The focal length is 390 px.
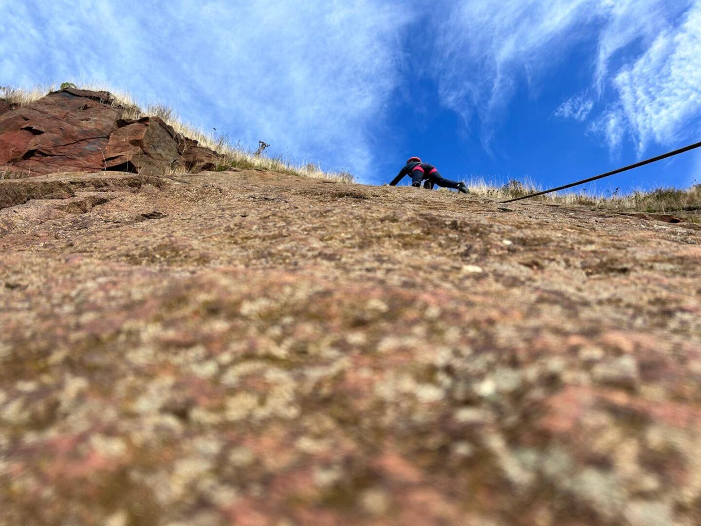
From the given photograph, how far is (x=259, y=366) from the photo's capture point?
1016mm

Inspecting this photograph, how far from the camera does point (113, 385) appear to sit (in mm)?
964

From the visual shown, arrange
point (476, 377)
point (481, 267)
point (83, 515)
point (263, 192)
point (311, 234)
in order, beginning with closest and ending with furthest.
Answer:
point (83, 515)
point (476, 377)
point (481, 267)
point (311, 234)
point (263, 192)

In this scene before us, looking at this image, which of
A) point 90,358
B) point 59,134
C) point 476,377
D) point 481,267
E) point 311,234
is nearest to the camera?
point 476,377

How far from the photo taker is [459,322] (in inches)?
42.9

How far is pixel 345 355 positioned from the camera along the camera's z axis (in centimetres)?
103

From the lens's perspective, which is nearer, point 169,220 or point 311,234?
point 311,234

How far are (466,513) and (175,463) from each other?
1.83ft

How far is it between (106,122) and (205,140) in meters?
2.91

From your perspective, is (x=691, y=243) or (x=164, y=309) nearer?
(x=164, y=309)

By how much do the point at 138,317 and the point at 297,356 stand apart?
1.73ft

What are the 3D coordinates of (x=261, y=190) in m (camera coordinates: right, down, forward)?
(-1.05, -0.85, 4.59)

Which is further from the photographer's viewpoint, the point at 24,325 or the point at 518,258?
the point at 518,258

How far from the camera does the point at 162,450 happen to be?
806 mm

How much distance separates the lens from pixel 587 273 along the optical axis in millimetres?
1658

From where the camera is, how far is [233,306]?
1205 mm

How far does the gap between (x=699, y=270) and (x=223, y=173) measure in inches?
248

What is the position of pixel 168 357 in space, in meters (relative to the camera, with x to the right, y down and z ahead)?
(-0.49, 0.25, 1.05)

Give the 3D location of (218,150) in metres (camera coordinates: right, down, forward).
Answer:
(-3.73, -3.19, 11.07)

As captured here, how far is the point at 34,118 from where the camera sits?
812cm

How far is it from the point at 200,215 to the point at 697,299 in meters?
3.08

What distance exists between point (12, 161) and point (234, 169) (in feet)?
13.2

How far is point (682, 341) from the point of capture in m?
0.97
